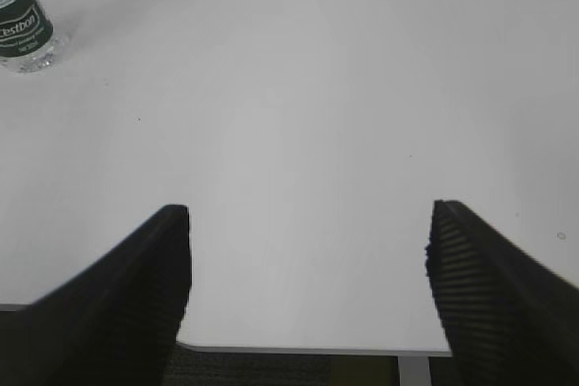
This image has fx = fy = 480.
hand lateral shift for the bottle - 9.9 in left
end effector approach distance the bottle - 13.7 in
